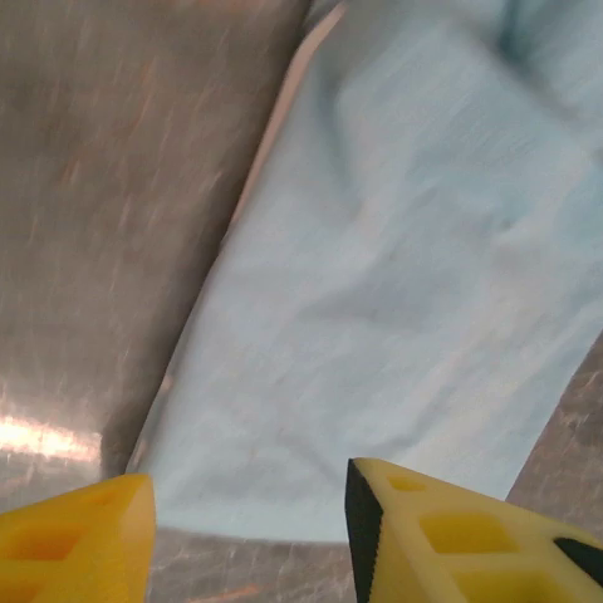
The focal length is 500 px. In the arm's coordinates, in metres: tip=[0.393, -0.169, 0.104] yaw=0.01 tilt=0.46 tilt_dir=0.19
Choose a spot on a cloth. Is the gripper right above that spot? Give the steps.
Cloth: pixel (437, 244)
Going straight down, the gripper lands at: (135, 319)
Error right in the image ≈ 0.116 m
Error up in the image ≈ 0.016 m
Image right, in the arm's axes = (cos(yaw), sin(yaw)) = (cos(0.01), sin(0.01)) = (1.000, 0.010)
Image up, in the arm's axes = (-sin(yaw), cos(yaw)) = (-0.010, 1.000)
Move = error right · image right + error up · image up = 0.116 · (1.000, 0.010) + 0.016 · (-0.010, 1.000) = (0.116, 0.017) m
Target = tip + move = (0.393, -0.169) + (0.116, 0.017) = (0.509, -0.152) m
Length of the move = √(0.116² + 0.017²) = 0.117 m
Lined up (within 0.02 m)? 0.117 ≥ 0.02, so no
